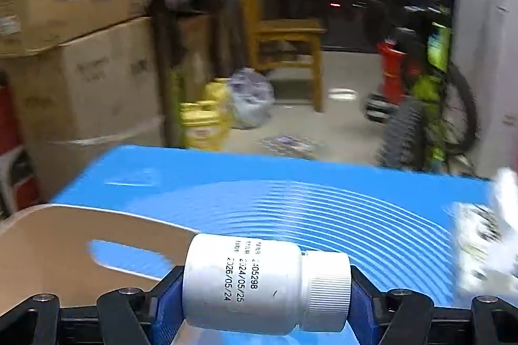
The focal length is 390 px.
Please estimate the real-world length of the white pill bottle at (241, 284), taking its longest visible dimension. Answer: 2.0 inches
Is the white pill bottle at (241, 284) more than 0.7 inches wide, edge to edge? Answer: Yes
Which of the beige bin at (39, 251) and the white pill bottle at (241, 284) is at the front, depth-wise? Answer: The white pill bottle
I'm wondering how far the white pill bottle at (241, 284) is from the beige bin at (39, 251). Answer: 11.1 inches
